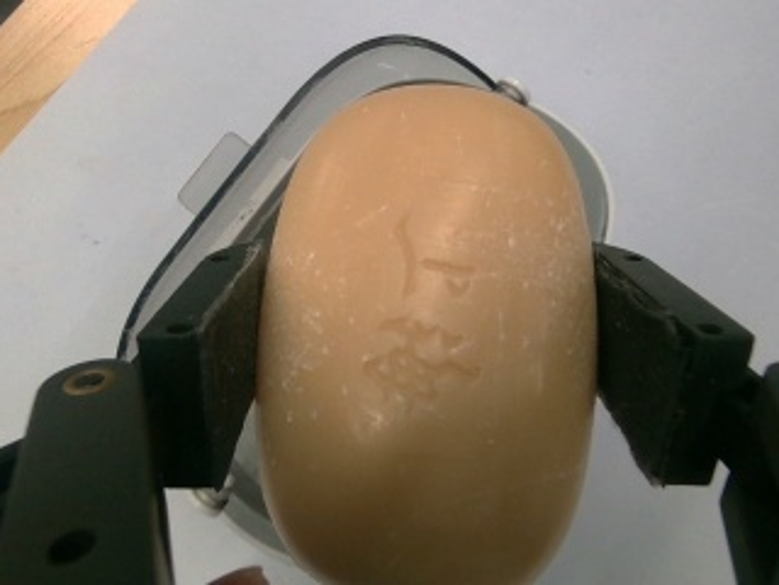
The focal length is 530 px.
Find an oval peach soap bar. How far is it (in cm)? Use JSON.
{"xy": [427, 332], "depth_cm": 7.5}
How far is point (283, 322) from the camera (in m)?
0.085
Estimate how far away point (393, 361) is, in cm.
7.5
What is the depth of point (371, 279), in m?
0.078
